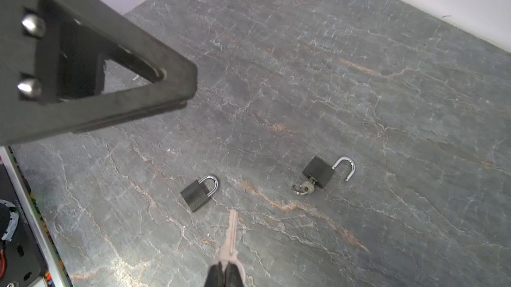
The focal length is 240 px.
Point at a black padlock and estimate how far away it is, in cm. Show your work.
Pixel: (195, 193)
Edge pixels: (186, 202), (217, 178)
Span in pixels = √((217 − 186)² + (202 − 178)²) = 39 px
Real span ≈ 5.3 cm
Distance from the camera = focal length × real span ÷ span in pixels = 240 × 5.3 ÷ 39 = 32.6 cm
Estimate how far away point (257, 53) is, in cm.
43.5
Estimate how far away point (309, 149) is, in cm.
34.7
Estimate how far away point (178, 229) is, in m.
0.316
